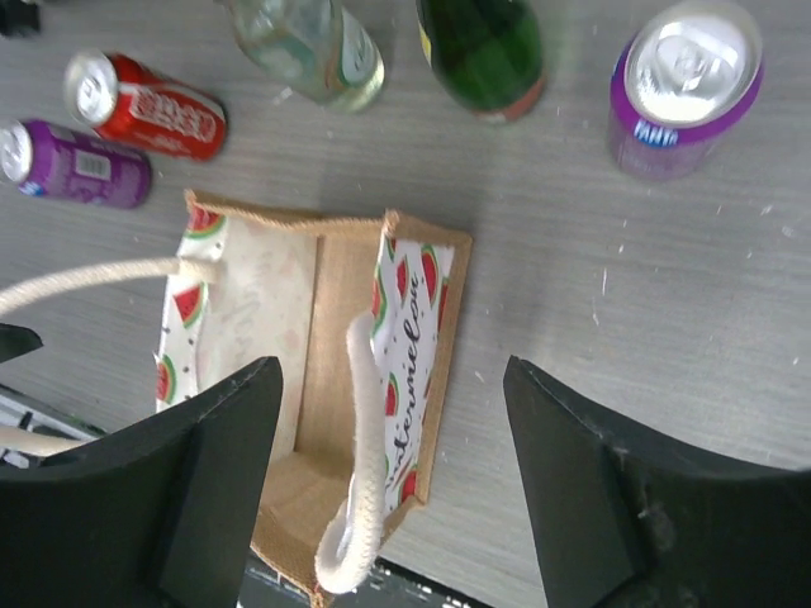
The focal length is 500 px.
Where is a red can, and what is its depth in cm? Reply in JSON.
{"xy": [146, 108], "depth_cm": 37.6}
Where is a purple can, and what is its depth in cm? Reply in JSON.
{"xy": [684, 82], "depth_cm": 22.5}
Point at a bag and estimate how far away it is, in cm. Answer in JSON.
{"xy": [317, 304], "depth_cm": 42.3}
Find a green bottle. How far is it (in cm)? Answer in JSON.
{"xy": [487, 50], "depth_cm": 26.7}
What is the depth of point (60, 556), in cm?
5.8
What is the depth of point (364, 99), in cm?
38.6
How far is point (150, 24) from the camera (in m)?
0.491
